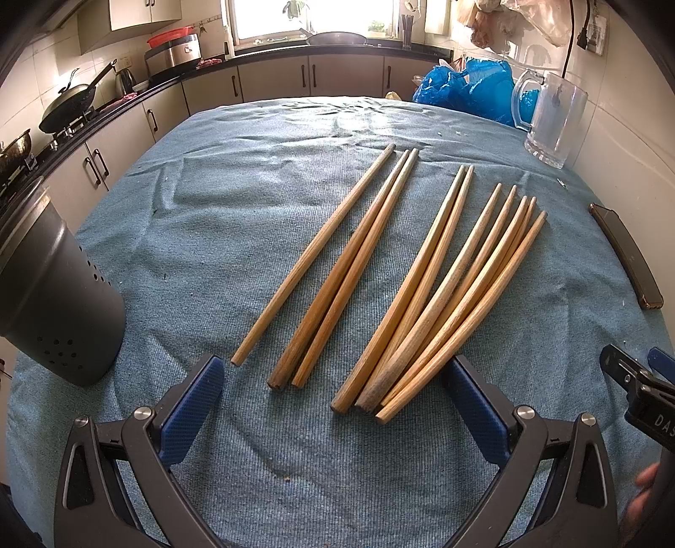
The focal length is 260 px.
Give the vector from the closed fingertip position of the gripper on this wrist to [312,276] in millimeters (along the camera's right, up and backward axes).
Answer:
(-12, 38, -12)

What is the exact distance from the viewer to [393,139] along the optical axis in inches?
9.77

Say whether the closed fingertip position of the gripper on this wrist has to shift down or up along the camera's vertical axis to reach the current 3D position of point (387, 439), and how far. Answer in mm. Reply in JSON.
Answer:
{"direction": "down", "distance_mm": 31}

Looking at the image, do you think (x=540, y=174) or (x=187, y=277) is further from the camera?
(x=540, y=174)

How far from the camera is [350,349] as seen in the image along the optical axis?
118 millimetres

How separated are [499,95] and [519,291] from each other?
581 mm

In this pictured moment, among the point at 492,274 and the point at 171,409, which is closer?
the point at 171,409

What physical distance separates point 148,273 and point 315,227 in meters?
0.119

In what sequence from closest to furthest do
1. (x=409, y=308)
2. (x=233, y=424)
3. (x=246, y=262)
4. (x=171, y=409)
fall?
(x=171, y=409), (x=233, y=424), (x=409, y=308), (x=246, y=262)

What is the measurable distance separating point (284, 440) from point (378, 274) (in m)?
0.098

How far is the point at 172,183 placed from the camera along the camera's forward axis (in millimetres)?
210

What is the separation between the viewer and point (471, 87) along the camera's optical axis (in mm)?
432

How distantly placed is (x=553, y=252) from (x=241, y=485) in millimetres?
258

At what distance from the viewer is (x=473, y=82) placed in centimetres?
42.5

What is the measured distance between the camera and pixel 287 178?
0.203 m

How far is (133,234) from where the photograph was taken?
16.7 centimetres

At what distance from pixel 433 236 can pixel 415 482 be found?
137 millimetres

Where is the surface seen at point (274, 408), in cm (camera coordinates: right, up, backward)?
(-2.6, -5.5, -10.1)

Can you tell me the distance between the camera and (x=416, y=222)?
169 mm

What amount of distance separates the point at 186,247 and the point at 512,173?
327 millimetres

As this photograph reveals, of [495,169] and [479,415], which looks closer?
[479,415]

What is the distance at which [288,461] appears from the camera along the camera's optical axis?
0.285 feet

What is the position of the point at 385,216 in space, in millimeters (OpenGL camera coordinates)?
(33, 43, -164)

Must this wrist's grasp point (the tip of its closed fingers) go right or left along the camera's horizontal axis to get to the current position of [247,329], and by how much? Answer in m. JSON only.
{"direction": "left", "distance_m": 0.043}

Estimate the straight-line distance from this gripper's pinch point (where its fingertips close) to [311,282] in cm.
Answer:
3.8

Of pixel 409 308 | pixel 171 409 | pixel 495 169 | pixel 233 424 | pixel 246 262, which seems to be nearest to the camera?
pixel 171 409

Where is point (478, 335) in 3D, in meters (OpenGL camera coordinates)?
(0.076, -0.028, -0.121)
